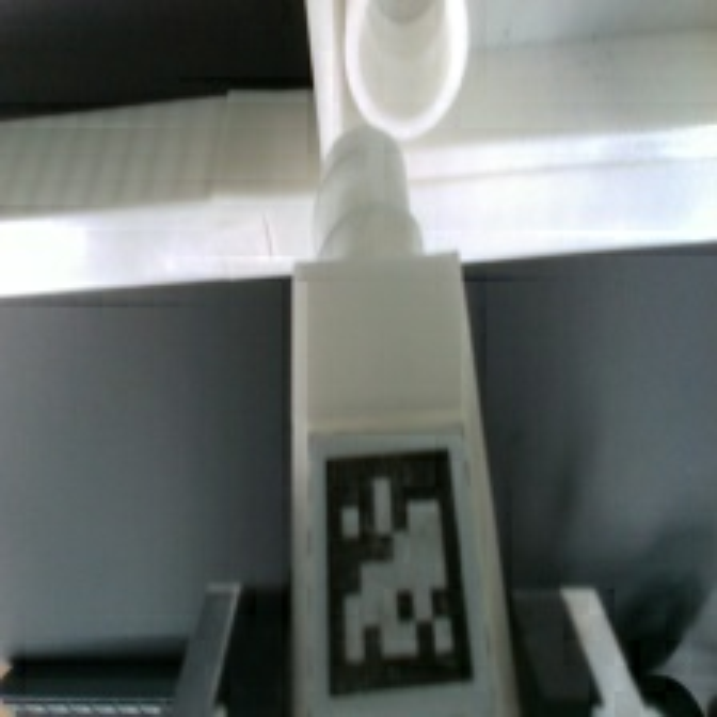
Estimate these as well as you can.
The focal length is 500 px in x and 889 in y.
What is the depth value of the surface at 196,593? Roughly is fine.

37 centimeters.

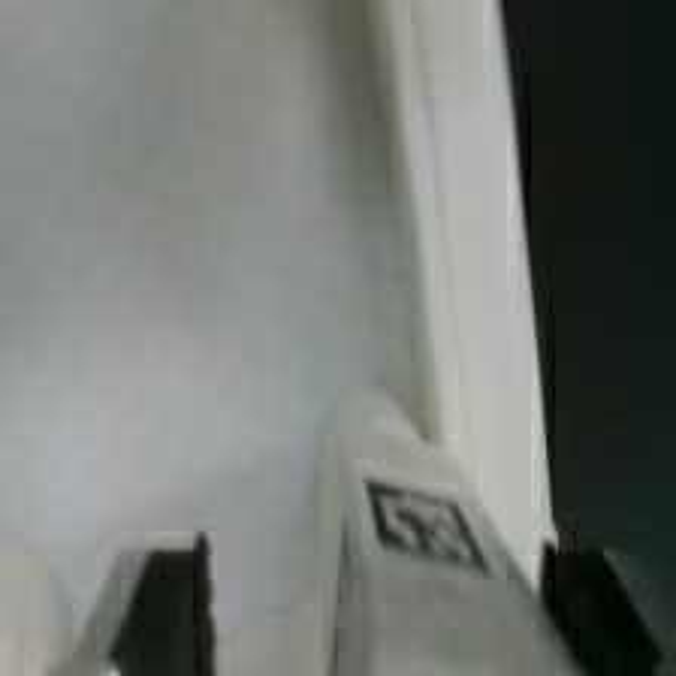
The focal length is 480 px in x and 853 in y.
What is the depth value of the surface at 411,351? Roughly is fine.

15 centimeters.

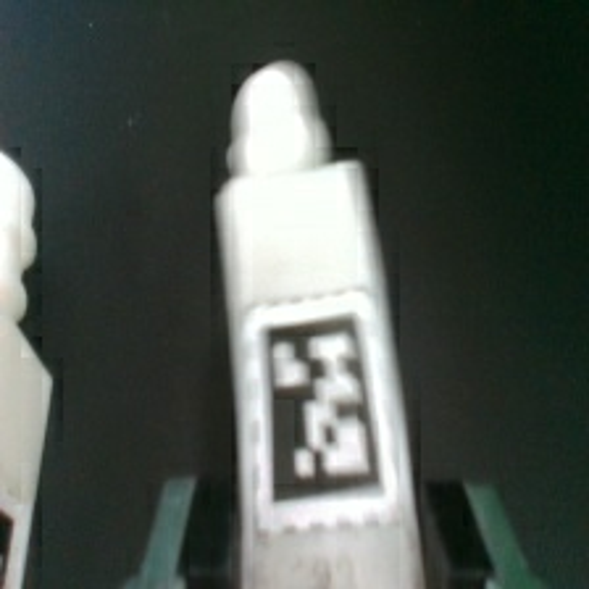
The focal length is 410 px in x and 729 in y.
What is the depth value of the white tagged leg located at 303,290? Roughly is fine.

9 centimeters.

